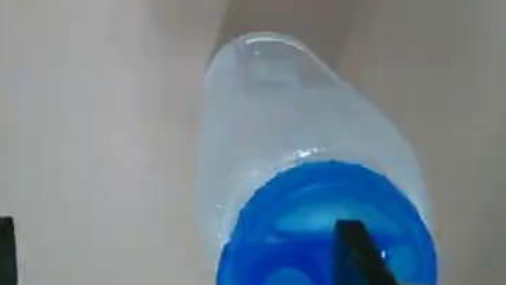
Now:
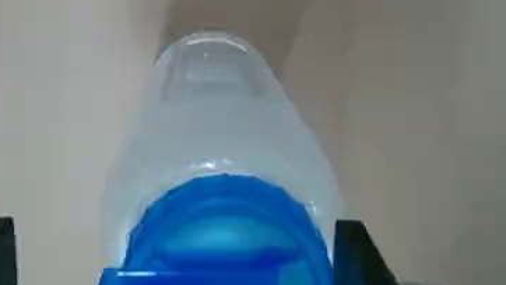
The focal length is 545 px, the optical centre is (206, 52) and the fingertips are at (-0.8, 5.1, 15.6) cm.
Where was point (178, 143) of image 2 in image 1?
[277, 133]
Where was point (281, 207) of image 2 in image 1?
[385, 192]
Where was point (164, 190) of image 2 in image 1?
[271, 175]
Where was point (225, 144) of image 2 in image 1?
[323, 134]
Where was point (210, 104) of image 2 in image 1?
[289, 99]
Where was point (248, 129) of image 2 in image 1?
[336, 122]
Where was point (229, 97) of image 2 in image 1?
[304, 93]
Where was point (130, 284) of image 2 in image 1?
[248, 258]
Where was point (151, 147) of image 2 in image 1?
[249, 138]
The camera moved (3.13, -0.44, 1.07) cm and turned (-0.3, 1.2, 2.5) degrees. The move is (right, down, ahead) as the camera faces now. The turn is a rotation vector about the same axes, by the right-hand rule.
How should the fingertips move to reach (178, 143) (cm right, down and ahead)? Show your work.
Match in image 1: (277, 133)
Lens distortion: small
Corrected for the turn = (277, 133) rotated by (0.3, -1.2, -2.5) degrees = (269, 127)
Disparity in x = 269 - 178 = 91 px
Pixels from centre = 269 - 206 = 63 px
Depth = (focal length * move right - pixels from centre * move ahead) / disparity = (545 * 3.13 - 63 * 1.07) / 91 = (1705.85 - 67.41) / 91 = 1638.44 / 91 = 18.0 cm
Right of the camera = (x - centre x) * depth / focal length = (178 - 206) * 18.0 / 545 = -0.9 cm
Down from the camera = (y - centre y) * depth / focal length = (143 - 52) * 18.0 / 545 = 3.0 cm
Offset = (right, down, depth) - fingertips = (-0.9, 3.0, 18.0) - (-0.8, 5.1, 15.6) = (-0.1, -2.1, 2.4) cm
Between the fingers? no
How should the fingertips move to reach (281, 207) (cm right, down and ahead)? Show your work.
Match in image 1: (385, 192)
Lens distortion: small
Corrected for the turn = (385, 192) rotated by (0.3, -1.2, -2.5) degrees = (378, 180)
Disparity in x = 378 - 281 = 97 px
Pixels from centre = 378 - 206 = 172 px
Depth = (focal length * move right - pixels from centre * move ahead) / disparity = (545 * 3.13 - 172 * 1.07) / 97 = (1705.85 - 184.04) / 97 = 1521.81 / 97 = 15.7 cm
Right of the camera = (x - centre x) * depth / focal length = (281 - 206) * 15.7 / 545 = 2.2 cm
Down from the camera = (y - centre y) * depth / focal length = (207 - 52) * 15.7 / 545 = 4.5 cm
Offset = (right, down, depth) - fingertips = (2.2, 4.5, 15.7) - (-0.8, 5.1, 15.6) = (3.0, -0.6, 0.1) cm
Between the fingers? maybe
